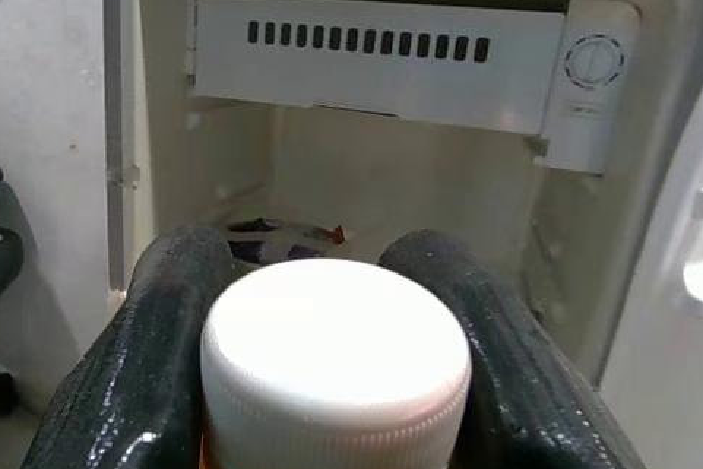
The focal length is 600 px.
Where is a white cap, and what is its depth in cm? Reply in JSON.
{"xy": [335, 363], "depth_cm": 5.9}
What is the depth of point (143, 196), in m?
0.538
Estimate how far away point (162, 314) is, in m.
0.068
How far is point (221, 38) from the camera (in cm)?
54.4
